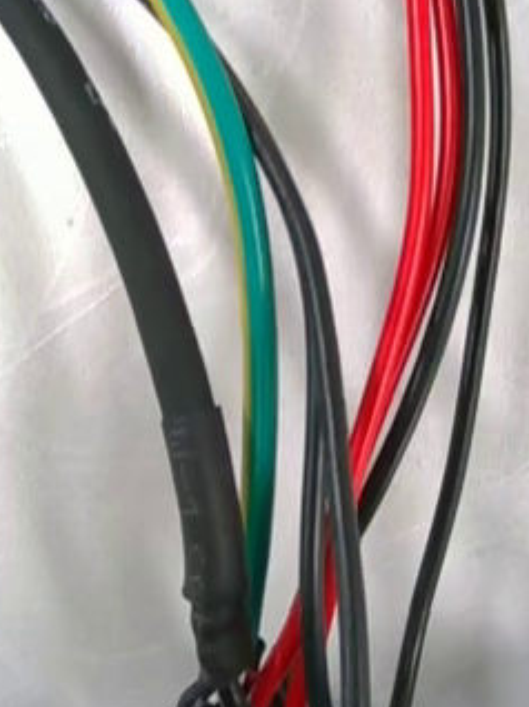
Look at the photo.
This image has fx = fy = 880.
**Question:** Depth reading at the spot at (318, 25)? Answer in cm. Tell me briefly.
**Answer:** From where the picture was taken, the spot at (318, 25) is about 9.8 centimetres away.

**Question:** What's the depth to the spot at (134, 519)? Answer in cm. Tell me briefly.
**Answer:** From the lens, the spot at (134, 519) is about 10.7 centimetres away.

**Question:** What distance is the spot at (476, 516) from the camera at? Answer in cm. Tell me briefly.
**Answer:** From the lens, the spot at (476, 516) is about 10.4 centimetres away.

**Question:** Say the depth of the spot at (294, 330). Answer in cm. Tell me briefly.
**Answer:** The distance between the lens and the spot at (294, 330) is 10.4 centimetres.

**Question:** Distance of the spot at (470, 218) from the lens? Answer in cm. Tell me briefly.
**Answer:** In camera coordinates, the spot at (470, 218) has a depth of 9.5 centimetres.

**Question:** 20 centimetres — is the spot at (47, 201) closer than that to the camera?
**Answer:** Yes.

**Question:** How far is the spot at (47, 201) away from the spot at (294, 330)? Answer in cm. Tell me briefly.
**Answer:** The distance from the spot at (47, 201) to the spot at (294, 330) is 3.3 centimetres.

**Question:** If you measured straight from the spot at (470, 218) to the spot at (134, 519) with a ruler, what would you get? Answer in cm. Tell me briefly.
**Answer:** A string stretched from the spot at (470, 218) to the spot at (134, 519) would measure 5.3 centimetres.

